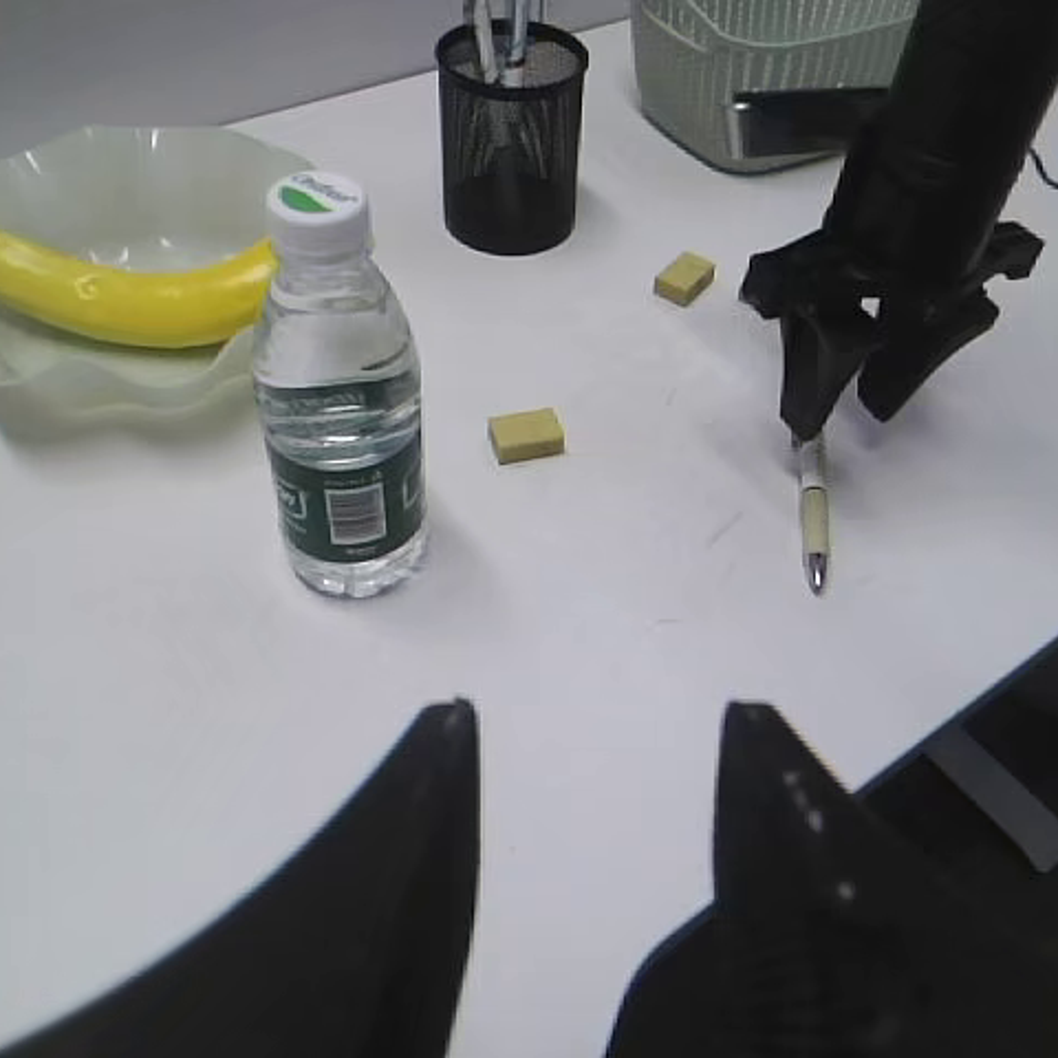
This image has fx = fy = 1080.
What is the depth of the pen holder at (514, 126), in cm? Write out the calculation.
Actual span ≈ 7.3 cm
Edge pixels: (443, 142), (577, 136)
Span in the image = √((577 - 443)² + (142 - 136)²) = 134 px
Distance = focal length × actual span / span in the image = 1080 × 7.3 / 134 = 58.8 cm
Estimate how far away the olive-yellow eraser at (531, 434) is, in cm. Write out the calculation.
Actual span ≈ 3.3 cm
Edge pixels: (492, 441), (562, 430)
Span in the image = √((562 - 492)² + (441 - 430)²) = 71 px
Distance = focal length × actual span / span in the image = 1080 × 3.3 / 71 = 50.2 cm
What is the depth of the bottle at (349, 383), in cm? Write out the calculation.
Actual span ≈ 5.5 cm
Edge pixels: (257, 387), (420, 381)
Span in the image = √((420 - 257)² + (387 - 381)²) = 163 px
Distance = focal length × actual span / span in the image = 1080 × 5.5 / 163 = 36.4 cm
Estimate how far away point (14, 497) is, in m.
0.470
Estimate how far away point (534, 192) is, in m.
0.598
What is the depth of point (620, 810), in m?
0.383
